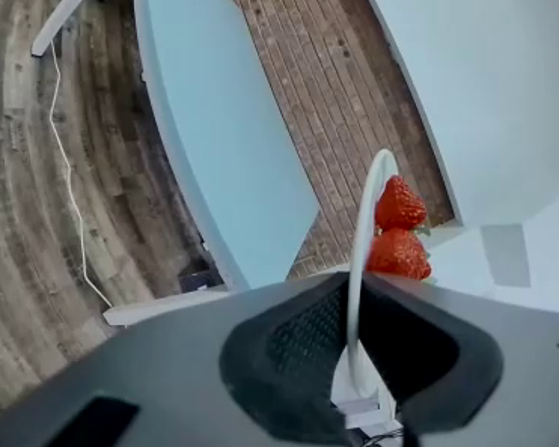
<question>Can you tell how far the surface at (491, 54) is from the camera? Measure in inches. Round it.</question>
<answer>21 in</answer>
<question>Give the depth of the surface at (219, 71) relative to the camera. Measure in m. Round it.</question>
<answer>0.60 m</answer>
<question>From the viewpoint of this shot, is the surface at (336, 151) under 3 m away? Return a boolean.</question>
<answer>True</answer>
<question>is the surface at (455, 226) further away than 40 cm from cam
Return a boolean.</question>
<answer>True</answer>
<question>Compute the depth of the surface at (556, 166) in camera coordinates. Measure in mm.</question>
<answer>600 mm</answer>
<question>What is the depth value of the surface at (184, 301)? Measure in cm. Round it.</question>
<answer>70 cm</answer>
